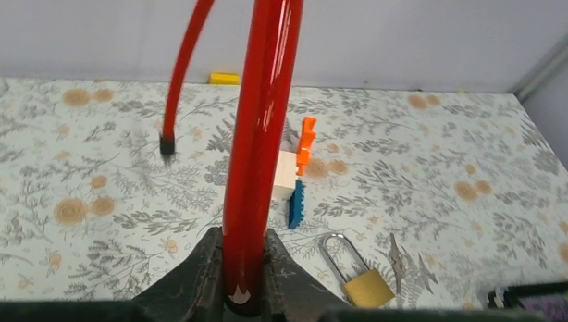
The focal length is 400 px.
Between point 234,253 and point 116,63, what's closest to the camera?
Point 234,253 and point 116,63 differ in depth, and the closer of them is point 234,253.
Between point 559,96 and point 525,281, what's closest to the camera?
Point 559,96 and point 525,281 differ in depth, and the closer of them is point 525,281.
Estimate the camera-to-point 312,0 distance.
Seen from the camera, point 312,0 lies at a depth of 61.8 centimetres.
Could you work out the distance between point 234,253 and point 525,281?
Between point 234,253 and point 525,281, the distance is 64.1 centimetres.
